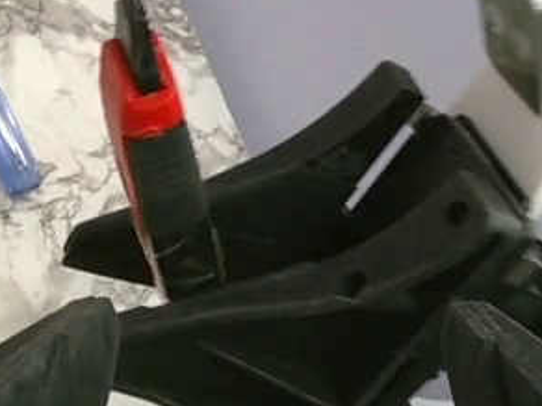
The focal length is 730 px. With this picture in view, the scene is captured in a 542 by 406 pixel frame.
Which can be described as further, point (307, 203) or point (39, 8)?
point (39, 8)

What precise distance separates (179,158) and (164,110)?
0.013 m

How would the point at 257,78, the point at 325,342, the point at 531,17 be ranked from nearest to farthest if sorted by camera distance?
1. the point at 531,17
2. the point at 325,342
3. the point at 257,78

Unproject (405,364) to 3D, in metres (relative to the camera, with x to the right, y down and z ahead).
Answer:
(0.039, 0.046, 0.205)

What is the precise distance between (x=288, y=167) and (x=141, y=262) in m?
0.054

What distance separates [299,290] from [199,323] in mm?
28

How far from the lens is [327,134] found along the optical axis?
0.765 ft

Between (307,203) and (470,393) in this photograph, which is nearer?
(470,393)

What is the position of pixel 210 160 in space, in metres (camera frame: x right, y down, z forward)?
(-0.058, -0.041, 0.714)

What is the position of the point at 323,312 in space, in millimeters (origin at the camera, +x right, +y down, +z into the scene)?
(14, 29, 192)

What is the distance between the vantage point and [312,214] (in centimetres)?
22.7

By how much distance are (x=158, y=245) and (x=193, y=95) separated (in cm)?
55.7

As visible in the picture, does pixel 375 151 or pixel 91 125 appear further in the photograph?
pixel 91 125

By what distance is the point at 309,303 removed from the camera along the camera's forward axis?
19.1 cm

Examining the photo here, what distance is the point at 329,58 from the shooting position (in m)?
0.757

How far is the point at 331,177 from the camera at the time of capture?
0.229 metres

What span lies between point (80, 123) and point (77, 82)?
0.121 feet

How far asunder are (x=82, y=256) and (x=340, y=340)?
0.082 metres

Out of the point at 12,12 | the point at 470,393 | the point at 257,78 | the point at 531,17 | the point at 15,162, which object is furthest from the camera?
the point at 257,78

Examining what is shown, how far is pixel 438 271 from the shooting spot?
19.1 centimetres

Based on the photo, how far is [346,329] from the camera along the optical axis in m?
0.203

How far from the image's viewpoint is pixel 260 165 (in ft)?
0.773

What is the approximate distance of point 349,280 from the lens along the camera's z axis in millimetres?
194
